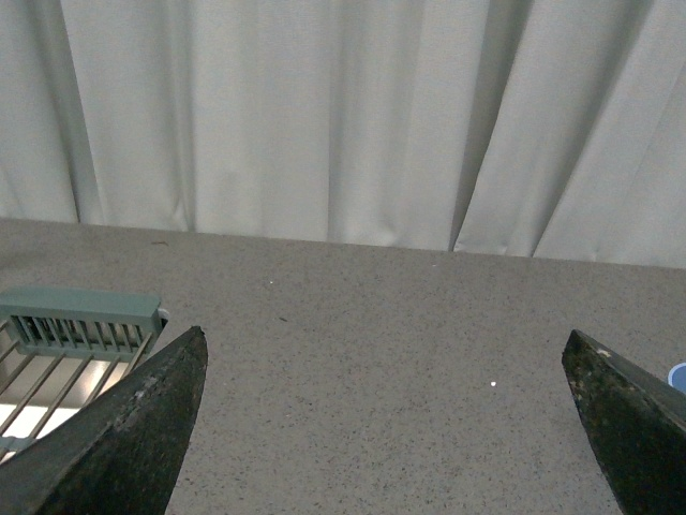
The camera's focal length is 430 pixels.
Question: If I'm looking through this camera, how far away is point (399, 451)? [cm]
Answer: 37.6 cm

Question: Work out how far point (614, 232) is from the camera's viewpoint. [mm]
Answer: 636 mm

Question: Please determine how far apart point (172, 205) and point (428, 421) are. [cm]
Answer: 49.5 cm

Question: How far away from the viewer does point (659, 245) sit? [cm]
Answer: 64.5 cm

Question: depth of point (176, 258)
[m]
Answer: 0.601 m

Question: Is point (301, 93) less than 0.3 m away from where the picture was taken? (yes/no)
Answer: No

